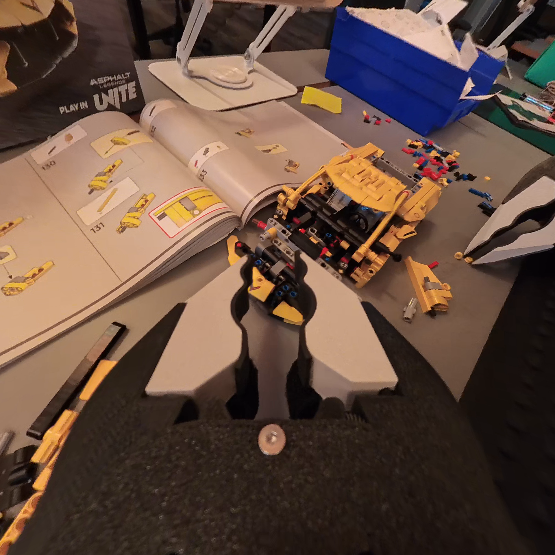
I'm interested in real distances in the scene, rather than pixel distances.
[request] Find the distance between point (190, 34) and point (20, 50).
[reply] The distance is about 8.5 inches.
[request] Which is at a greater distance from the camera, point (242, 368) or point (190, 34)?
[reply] Looks like point (190, 34).
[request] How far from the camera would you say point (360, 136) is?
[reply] Estimated at 15.9 inches.
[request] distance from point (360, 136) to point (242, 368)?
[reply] I get 18.0 inches.
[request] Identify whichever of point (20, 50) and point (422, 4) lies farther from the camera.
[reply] I think point (422, 4).
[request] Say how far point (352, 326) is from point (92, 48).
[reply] approx 14.7 inches
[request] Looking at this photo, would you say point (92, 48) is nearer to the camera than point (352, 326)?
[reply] no
